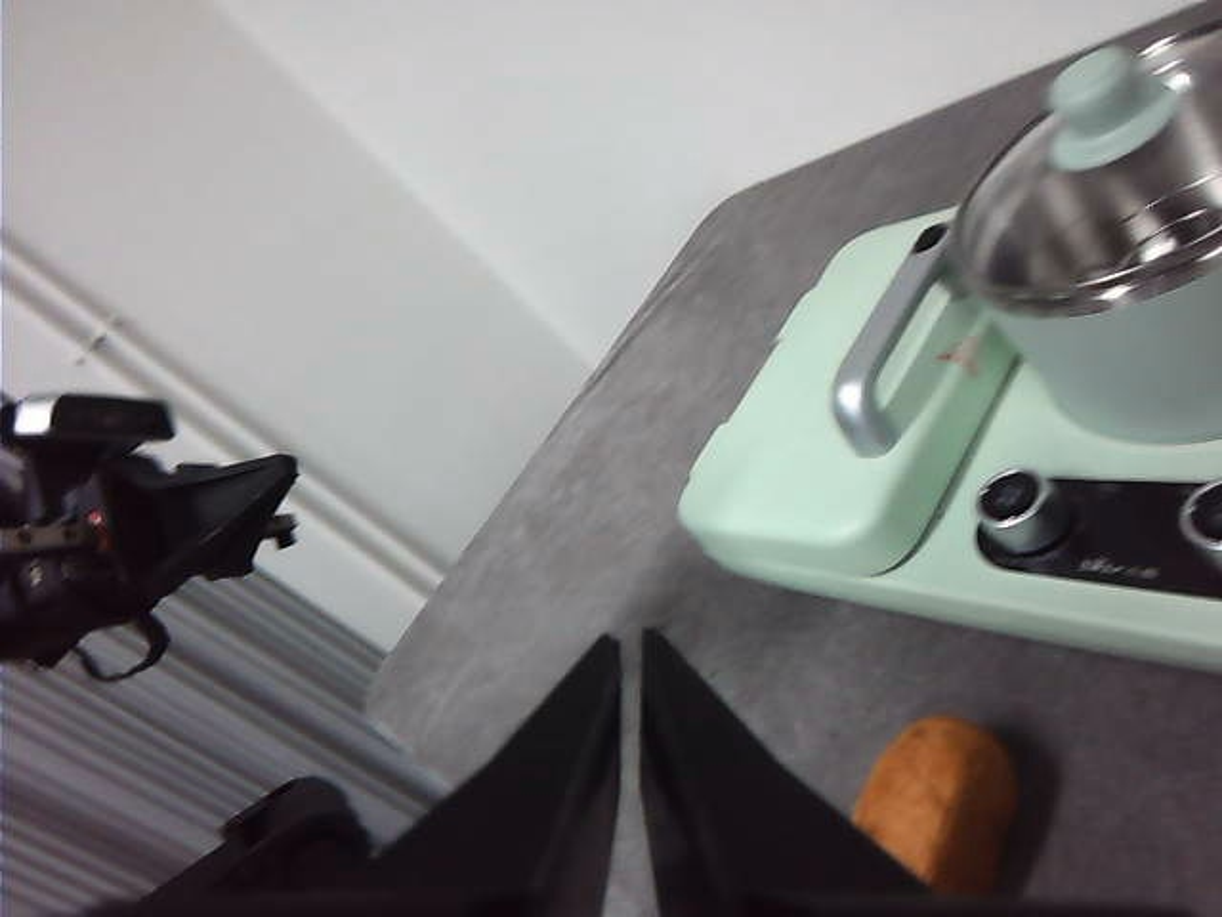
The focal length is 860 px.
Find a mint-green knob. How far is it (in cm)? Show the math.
Pixel: (1114, 106)
Edges: (1079, 59), (1126, 153)
Size in pixels = √((1126 - 1079)² + (153 - 59)²) = 105 px
Physical size ≈ 4.1 cm
Depth = focal length × physical size / size in pixels = 860 × 4.1 / 105 = 33.6 cm
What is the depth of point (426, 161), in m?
1.475
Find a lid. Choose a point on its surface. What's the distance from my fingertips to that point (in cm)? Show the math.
Where the fingertips would meet: at (633, 662), depth ≈ 12.3 cm
Lid: at (1093, 214), depth ≈ 36.5 cm
Forward = object depth - fingertip depth = 36.5 - 12.3 = 24.2 cm
Right of the fingertips ≈ 19.6 cm
Down from the fingertips ≈ -13.1 cm
Total distance = √(forward² + right² + down²) = √(24.2² + 19.6² + (-13.1)²) = 33.8 cm
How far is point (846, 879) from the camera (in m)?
0.067
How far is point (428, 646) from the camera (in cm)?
87.1
